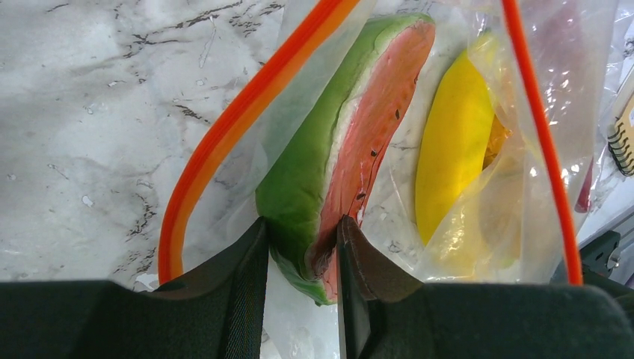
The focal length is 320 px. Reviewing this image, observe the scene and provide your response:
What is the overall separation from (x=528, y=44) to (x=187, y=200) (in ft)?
0.739

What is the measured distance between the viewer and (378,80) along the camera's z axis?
11.9cm

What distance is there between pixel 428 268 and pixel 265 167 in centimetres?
15.0

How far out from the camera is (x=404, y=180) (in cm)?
20.5

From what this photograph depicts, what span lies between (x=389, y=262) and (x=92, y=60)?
0.123m

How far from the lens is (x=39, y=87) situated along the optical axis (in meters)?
0.110

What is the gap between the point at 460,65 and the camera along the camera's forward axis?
0.602 feet

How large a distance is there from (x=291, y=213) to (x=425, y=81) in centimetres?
12.1

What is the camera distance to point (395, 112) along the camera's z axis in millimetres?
149

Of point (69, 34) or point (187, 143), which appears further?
point (187, 143)

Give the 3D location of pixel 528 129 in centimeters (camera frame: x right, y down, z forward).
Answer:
(13.3, -3.4, 20.4)

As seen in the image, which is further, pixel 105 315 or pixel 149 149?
pixel 149 149

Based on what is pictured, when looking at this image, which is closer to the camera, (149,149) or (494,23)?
(149,149)

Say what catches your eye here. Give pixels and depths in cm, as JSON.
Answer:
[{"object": "orange zip strip", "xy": [232, 127], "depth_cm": 14.2}, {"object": "watermelon slice", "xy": [351, 143], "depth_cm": 12.0}]

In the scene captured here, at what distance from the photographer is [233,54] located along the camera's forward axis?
0.136m

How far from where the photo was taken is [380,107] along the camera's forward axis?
0.131 m

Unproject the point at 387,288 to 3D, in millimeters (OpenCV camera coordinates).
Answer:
(15, 23, 70)

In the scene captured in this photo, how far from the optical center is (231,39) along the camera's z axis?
5.27 inches
